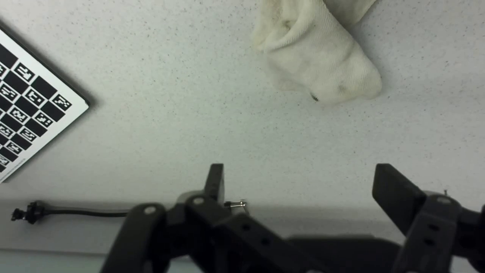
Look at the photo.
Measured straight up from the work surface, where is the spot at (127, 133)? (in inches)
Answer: 0.0 inches
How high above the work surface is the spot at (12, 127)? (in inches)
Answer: 0.7 inches
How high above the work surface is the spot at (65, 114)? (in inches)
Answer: 0.8 inches
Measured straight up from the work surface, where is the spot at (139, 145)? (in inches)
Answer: 0.0 inches
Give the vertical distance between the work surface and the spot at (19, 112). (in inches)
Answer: 0.6 inches
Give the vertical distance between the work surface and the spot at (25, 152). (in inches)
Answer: 0.7 inches
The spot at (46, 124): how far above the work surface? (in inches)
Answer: 0.7 inches
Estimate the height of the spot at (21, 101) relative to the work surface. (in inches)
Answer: 0.6 inches
